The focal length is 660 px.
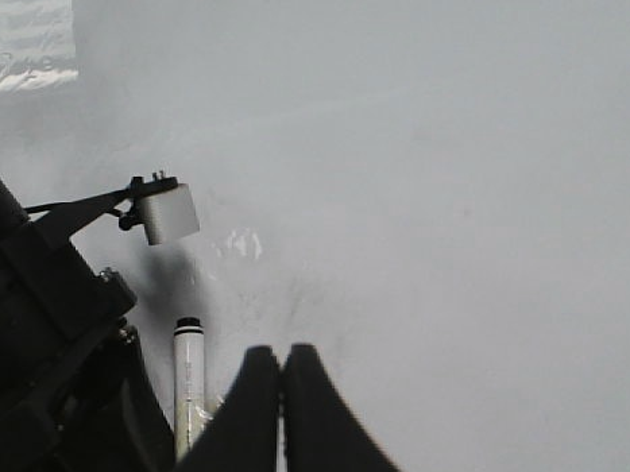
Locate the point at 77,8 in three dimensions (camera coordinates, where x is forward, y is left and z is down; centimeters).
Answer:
(52.3, 19.2, -18.4)

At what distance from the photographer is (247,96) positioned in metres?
0.40

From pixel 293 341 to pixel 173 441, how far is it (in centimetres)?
7.3

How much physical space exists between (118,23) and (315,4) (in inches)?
6.74

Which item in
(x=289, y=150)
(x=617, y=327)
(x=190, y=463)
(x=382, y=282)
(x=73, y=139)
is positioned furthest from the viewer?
(x=73, y=139)

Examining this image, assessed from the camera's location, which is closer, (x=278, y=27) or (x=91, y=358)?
(x=91, y=358)

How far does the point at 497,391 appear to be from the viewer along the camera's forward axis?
0.28 meters

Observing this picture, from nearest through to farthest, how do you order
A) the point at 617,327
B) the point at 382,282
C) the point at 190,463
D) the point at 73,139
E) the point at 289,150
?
the point at 190,463
the point at 617,327
the point at 382,282
the point at 289,150
the point at 73,139

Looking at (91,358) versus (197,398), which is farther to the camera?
(197,398)

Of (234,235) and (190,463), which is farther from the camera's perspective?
(234,235)

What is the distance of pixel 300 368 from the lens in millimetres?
101

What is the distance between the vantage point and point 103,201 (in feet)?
0.92

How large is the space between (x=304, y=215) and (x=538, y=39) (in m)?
0.15

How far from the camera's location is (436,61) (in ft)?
1.16

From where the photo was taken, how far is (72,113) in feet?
1.55

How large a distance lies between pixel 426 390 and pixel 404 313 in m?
0.04

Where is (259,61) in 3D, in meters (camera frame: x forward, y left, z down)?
(0.411, 0.035, -0.110)

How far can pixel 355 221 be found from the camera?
33.7cm

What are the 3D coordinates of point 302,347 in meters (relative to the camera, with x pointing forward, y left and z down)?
(0.319, 0.006, 0.053)

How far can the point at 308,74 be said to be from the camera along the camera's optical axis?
1.276 ft

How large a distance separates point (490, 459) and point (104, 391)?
15.7cm

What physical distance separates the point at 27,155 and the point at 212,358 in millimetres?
241

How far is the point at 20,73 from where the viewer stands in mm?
523
